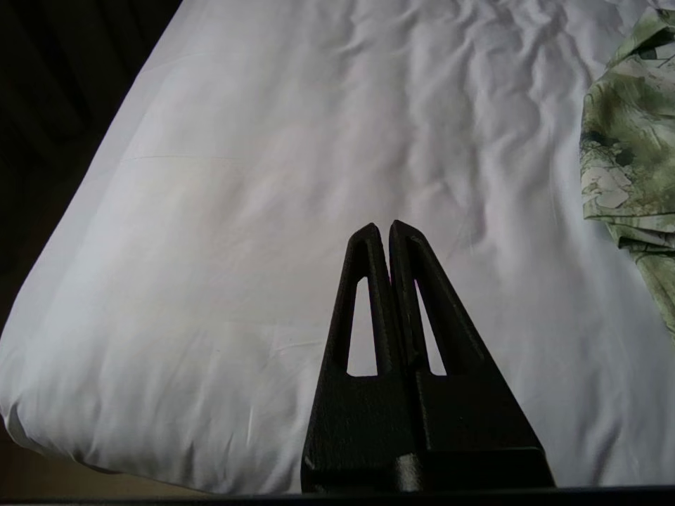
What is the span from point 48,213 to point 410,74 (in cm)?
116.7

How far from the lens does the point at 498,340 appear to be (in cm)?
29.7

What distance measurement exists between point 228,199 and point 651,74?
0.392 meters

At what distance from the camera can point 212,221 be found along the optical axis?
1.163ft

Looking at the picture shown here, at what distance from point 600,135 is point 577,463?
26.2cm

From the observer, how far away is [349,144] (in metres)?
0.400

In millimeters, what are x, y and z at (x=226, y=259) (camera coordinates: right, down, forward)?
(-82, 5, 336)

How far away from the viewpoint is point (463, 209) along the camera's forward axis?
1.172ft

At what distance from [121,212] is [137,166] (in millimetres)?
49

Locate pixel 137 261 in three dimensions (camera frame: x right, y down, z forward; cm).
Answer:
(-14.7, 0.6, 33.7)

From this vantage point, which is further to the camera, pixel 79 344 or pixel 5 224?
pixel 5 224

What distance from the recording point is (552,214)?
1.156ft

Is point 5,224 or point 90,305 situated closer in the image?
point 90,305

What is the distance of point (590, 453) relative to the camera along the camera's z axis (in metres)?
0.264

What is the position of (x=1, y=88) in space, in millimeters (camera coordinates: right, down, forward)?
(-770, -378, 1062)

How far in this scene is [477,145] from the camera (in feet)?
1.305

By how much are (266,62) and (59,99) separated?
1.148 m

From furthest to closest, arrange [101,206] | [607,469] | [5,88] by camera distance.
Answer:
[5,88], [101,206], [607,469]

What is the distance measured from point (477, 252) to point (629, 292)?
10.5 centimetres

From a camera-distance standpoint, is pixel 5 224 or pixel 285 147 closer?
pixel 285 147

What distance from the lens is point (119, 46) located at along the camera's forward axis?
1403 millimetres

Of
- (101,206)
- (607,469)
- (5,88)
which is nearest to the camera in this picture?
(607,469)

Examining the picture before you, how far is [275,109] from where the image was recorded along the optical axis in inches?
16.73
